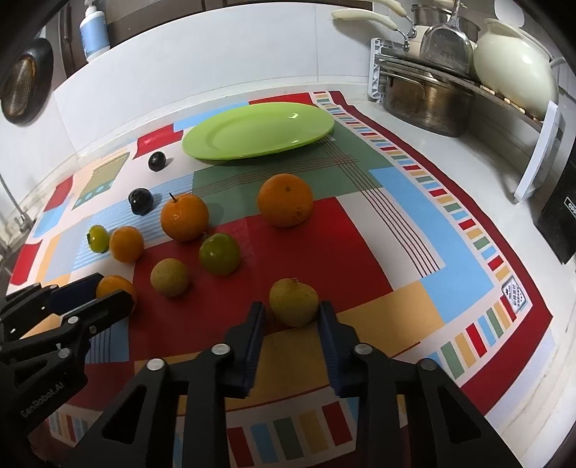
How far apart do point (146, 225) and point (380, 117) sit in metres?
0.417

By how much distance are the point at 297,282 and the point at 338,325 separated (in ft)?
0.109

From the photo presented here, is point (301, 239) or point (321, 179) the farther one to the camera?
point (321, 179)

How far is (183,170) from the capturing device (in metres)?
0.248

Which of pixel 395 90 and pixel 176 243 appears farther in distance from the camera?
pixel 395 90

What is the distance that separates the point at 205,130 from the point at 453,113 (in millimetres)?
437

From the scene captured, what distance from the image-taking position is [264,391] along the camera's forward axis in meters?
0.101

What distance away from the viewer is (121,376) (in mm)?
99

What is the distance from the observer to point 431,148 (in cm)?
26.7

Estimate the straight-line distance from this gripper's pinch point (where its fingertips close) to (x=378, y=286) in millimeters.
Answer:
58

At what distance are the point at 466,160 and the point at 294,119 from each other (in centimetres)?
29.0

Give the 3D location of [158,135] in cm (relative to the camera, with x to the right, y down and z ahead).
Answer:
(-26.0, -21.9, 33.9)

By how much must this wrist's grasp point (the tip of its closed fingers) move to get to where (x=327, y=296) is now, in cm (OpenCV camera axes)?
(2.1, -0.6, 0.6)

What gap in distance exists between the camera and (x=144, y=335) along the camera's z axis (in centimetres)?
12.0

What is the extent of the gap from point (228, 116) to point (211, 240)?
0.298m

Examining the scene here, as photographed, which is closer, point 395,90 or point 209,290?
point 209,290

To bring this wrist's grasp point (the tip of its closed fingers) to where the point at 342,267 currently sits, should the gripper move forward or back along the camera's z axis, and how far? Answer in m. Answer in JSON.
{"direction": "forward", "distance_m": 0.019}

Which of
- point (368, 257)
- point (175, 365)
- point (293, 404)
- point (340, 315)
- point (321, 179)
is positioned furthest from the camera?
point (321, 179)

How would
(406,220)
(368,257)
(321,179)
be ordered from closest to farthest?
(368,257) < (406,220) < (321,179)

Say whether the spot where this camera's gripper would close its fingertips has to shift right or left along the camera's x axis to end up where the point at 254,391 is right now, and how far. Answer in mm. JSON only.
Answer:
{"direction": "left", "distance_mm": 21}

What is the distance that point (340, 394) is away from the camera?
2.58 inches

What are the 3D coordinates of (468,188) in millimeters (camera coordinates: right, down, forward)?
(221, -74, 205)

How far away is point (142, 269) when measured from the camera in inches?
6.12

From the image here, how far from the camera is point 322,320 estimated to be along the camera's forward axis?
0.103 metres

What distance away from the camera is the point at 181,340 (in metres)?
0.119

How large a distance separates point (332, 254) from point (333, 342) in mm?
80

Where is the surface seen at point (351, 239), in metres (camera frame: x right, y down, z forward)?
(0.045, -0.006, 0.163)
